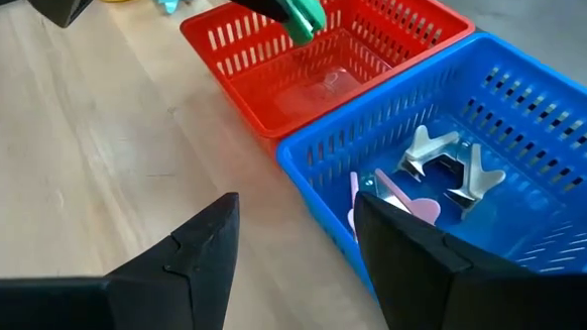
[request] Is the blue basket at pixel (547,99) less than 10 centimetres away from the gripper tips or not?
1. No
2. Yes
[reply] 1. No
